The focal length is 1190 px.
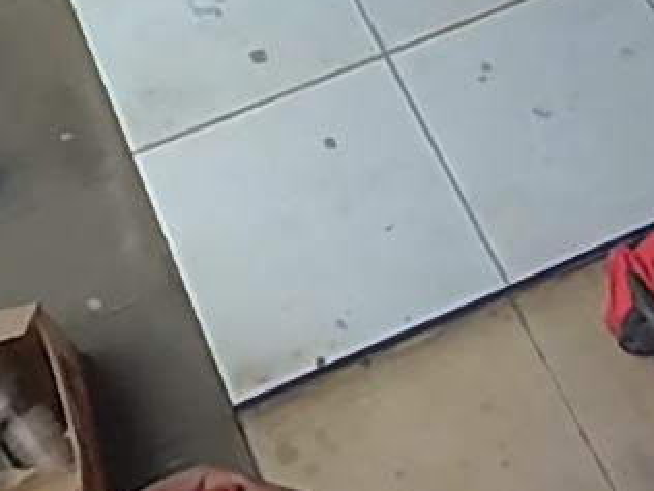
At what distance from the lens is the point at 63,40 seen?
186.4 centimetres

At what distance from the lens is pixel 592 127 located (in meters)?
1.758

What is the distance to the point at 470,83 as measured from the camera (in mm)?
1774

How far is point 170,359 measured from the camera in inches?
65.38

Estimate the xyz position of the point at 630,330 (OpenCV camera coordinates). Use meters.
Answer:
(0.391, 0.108, 1.533)

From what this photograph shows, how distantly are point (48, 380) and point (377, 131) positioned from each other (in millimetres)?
602

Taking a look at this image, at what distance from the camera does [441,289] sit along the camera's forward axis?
166.5 centimetres

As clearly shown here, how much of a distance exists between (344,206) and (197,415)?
0.364 meters

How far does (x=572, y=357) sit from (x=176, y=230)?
58.7 cm

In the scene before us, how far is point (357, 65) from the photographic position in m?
1.795

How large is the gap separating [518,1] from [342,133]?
35.7cm

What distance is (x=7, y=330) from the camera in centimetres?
144.0

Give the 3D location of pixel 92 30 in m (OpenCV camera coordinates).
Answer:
(-0.370, -0.339, 1.853)

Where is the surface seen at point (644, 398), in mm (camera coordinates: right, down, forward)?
(420, 202, 1581)

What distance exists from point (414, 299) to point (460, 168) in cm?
21.1

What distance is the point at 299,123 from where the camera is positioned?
1.779 metres

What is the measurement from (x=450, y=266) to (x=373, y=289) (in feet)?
0.369

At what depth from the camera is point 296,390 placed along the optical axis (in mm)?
1622
